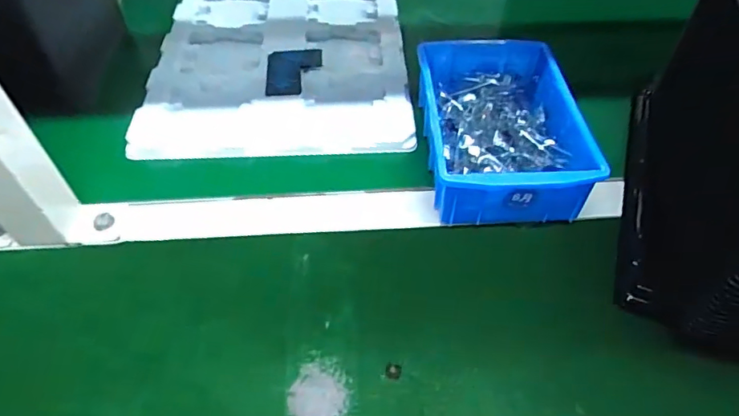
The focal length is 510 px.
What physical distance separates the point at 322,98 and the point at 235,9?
0.770ft

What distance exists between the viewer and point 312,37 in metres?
0.62

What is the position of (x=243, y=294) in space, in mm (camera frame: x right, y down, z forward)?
(-97, 67, 394)

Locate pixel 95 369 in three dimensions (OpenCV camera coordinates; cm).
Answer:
(-18.9, 11.1, 35.6)

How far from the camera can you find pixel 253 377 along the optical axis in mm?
350

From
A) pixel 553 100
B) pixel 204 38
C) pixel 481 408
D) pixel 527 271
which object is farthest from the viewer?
pixel 204 38

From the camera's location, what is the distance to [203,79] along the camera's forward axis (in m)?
0.56

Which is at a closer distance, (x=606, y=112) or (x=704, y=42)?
(x=704, y=42)

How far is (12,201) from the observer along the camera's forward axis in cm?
38.2

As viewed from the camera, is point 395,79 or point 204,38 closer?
point 395,79

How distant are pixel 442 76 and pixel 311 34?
0.622ft

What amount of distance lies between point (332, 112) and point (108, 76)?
0.861 feet

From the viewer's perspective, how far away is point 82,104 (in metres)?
0.52

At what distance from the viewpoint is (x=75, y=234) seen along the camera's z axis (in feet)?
1.40

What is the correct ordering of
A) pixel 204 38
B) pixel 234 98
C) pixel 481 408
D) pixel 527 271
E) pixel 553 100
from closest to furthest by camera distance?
1. pixel 481 408
2. pixel 527 271
3. pixel 553 100
4. pixel 234 98
5. pixel 204 38

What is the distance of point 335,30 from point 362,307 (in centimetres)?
38.7

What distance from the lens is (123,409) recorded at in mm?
336

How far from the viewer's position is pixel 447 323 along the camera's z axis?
38.0 centimetres

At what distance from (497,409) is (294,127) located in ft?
1.06

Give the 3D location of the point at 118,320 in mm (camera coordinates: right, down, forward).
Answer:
(-186, 83, 381)

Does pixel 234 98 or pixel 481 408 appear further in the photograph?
pixel 234 98

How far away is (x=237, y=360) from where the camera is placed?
35.8 cm

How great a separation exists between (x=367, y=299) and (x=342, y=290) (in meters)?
0.02
